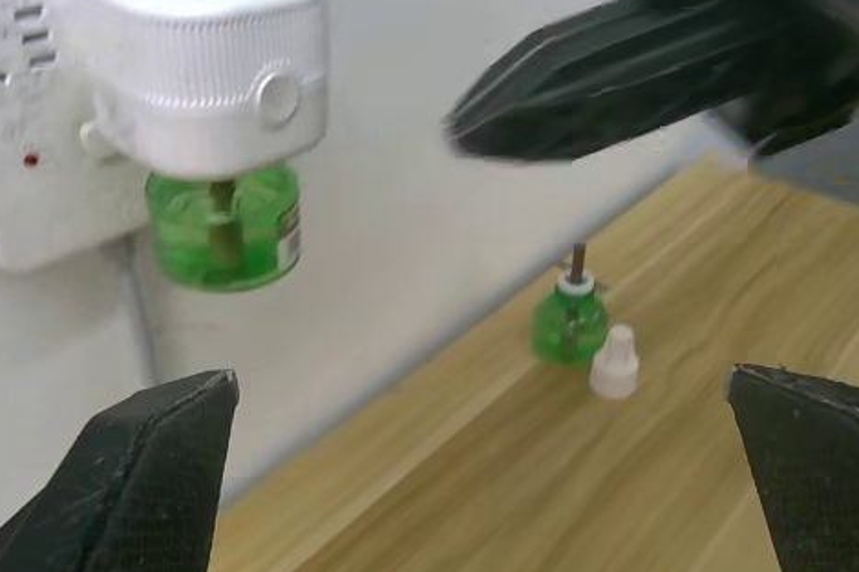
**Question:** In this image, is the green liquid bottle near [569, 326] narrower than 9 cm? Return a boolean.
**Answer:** True

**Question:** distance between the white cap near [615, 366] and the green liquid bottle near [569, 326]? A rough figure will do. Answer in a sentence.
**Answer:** As the crow flies, the white cap near [615, 366] to the green liquid bottle near [569, 326] is 4 cm.

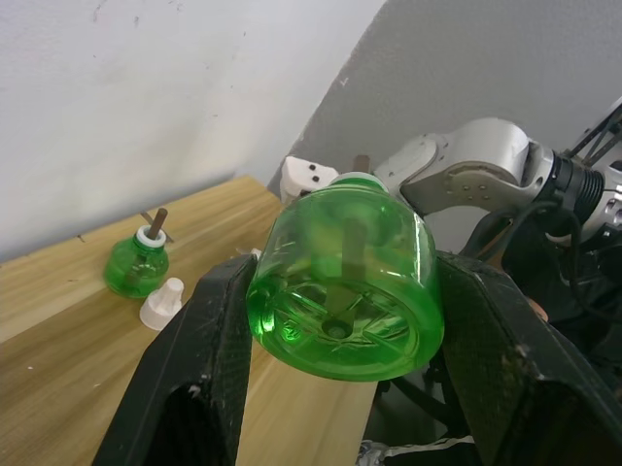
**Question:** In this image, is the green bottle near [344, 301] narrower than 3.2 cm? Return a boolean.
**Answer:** False

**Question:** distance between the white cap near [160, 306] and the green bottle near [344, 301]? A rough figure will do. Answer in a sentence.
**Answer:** As the crow flies, the white cap near [160, 306] to the green bottle near [344, 301] is 24 cm.

